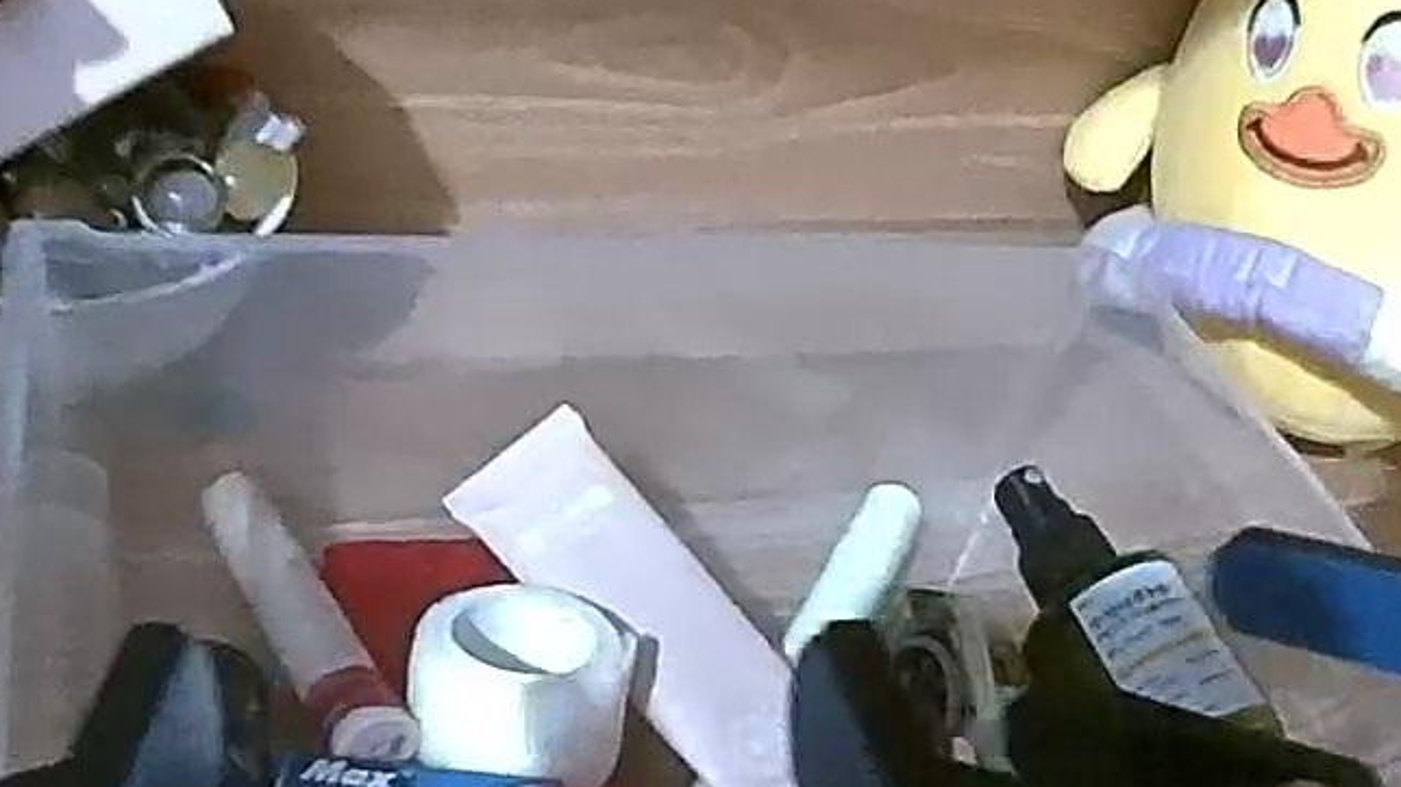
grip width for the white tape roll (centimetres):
3.9
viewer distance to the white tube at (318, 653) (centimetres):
23.3
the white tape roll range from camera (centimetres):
22.0
